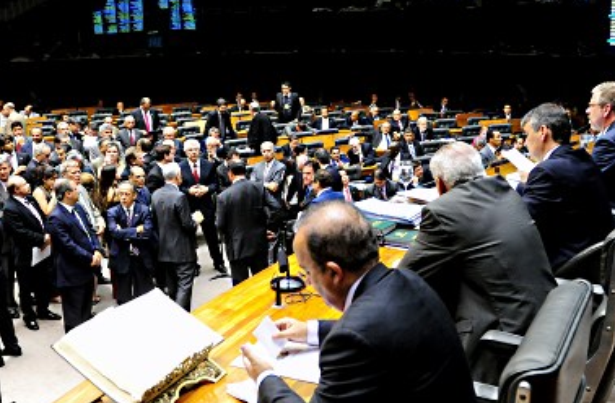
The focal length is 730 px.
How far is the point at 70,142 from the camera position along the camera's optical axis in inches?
392

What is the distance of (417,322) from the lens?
1.85 meters

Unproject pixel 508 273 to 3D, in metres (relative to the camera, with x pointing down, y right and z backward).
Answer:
(0.25, 0.68, -2.48)

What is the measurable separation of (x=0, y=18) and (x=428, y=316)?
58.9 feet

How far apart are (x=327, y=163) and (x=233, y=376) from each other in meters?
5.64

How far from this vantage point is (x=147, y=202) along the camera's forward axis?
6.36 metres

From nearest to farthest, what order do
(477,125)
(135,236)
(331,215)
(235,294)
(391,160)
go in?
1. (331,215)
2. (235,294)
3. (135,236)
4. (391,160)
5. (477,125)

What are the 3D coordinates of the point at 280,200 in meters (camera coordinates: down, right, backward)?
(-0.01, -0.25, -6.96)

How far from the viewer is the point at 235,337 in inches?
102

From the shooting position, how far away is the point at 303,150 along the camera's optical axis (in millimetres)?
8786

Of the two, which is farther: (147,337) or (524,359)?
(147,337)

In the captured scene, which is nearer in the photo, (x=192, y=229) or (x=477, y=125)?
(x=192, y=229)

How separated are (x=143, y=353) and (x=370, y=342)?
2.35 ft

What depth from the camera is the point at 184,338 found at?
7.38ft

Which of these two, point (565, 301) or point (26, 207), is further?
point (26, 207)

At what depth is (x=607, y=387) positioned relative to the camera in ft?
8.89

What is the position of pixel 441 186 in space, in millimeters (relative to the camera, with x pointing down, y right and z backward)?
(-60, 519, -2806)

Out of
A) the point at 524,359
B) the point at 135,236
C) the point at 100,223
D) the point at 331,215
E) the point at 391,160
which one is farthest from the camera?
the point at 391,160

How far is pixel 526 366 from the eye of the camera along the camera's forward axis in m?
1.55

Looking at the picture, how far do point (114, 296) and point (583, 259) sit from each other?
4493 millimetres

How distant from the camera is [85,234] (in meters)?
5.72

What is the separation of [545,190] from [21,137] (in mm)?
8993

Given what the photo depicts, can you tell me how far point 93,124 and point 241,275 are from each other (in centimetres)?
734
